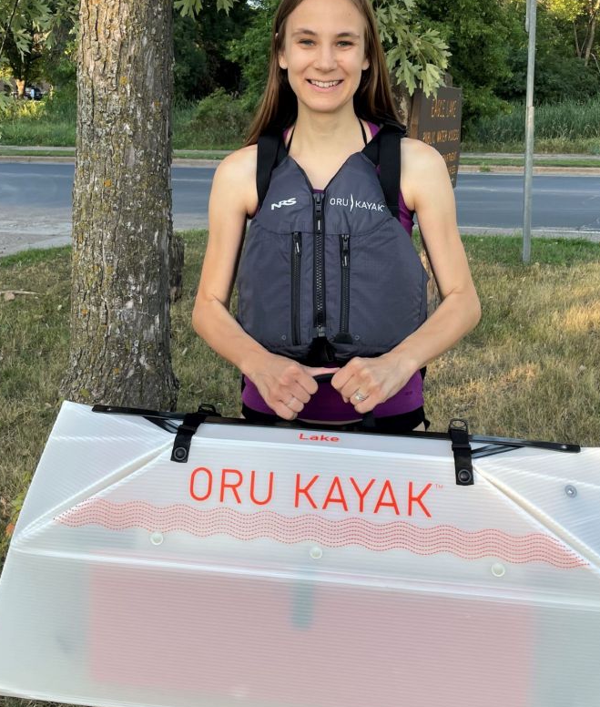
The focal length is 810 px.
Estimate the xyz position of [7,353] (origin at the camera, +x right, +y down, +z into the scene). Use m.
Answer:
(-1.91, 0.00, 5.38)

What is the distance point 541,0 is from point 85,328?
101 feet

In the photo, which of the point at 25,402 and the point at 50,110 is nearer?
the point at 25,402

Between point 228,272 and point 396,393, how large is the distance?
49 cm

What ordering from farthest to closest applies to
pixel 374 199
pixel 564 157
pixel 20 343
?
1. pixel 564 157
2. pixel 20 343
3. pixel 374 199

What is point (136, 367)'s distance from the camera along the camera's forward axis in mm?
3293

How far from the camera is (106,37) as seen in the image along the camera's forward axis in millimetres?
2882

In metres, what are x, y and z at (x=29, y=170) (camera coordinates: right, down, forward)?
(-6.58, -4.45, 19.97)

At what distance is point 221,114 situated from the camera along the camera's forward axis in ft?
88.0

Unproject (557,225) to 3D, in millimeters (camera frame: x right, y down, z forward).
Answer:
(3659, -1816, 11416)

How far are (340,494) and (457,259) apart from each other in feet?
2.06

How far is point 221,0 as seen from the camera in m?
4.62

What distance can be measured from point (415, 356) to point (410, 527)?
0.39m

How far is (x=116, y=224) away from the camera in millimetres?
3062

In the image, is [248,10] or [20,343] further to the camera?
[248,10]

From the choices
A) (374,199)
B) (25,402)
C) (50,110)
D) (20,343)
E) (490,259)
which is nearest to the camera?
(374,199)

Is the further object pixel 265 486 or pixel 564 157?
pixel 564 157

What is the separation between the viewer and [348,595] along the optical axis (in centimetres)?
142

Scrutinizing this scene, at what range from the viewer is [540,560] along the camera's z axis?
4.57 feet

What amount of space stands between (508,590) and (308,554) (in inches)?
13.7

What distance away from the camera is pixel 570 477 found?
4.80 feet

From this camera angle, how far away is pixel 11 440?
4.09 m

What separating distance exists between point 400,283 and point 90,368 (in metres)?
1.87
